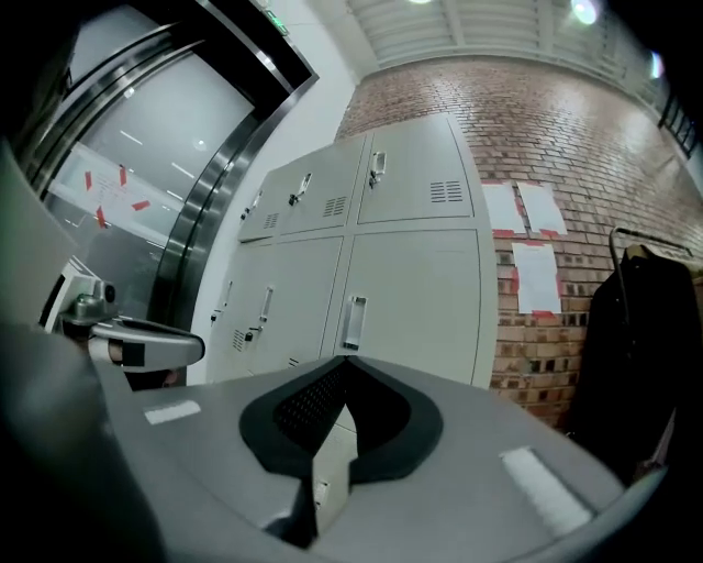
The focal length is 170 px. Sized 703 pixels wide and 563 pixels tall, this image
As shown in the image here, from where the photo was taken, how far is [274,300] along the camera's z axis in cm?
45.5

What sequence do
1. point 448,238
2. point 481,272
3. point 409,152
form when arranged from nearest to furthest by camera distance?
1. point 481,272
2. point 448,238
3. point 409,152

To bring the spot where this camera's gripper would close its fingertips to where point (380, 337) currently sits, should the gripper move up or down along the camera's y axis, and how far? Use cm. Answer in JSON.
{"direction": "down", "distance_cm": 6.1}

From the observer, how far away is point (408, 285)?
0.30 m

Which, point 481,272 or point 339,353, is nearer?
point 481,272

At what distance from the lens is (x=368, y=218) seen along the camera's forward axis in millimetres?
392

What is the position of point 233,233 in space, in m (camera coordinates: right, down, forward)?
(-0.552, -0.198, 0.677)

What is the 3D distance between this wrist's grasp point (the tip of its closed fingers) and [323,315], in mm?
267

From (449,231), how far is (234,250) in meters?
0.84

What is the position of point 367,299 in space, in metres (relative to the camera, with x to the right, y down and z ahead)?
(0.034, 0.048, 0.330)

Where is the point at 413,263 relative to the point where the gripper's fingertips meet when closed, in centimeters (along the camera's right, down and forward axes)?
(12.9, -7.7, 20.4)

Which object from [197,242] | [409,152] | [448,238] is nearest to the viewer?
[448,238]

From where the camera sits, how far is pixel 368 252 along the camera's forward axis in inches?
14.29

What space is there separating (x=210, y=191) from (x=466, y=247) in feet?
3.82

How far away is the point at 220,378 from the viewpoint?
1.591ft

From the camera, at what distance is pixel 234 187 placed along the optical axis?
65.6 centimetres

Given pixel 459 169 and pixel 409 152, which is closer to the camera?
pixel 459 169

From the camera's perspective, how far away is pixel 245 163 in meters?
0.68

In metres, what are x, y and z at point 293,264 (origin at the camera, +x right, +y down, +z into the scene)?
(-0.162, -0.032, 0.461)

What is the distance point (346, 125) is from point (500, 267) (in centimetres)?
192.0

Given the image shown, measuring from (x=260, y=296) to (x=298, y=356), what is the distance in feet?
0.80

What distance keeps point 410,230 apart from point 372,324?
20.9cm

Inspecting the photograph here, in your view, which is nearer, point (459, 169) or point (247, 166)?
point (459, 169)

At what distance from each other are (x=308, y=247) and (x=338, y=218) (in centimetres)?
11.9

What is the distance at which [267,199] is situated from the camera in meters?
0.68

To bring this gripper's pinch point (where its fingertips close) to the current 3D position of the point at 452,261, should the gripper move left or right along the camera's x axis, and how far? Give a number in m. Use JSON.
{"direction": "right", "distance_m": 0.194}

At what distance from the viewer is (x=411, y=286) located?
29.9cm
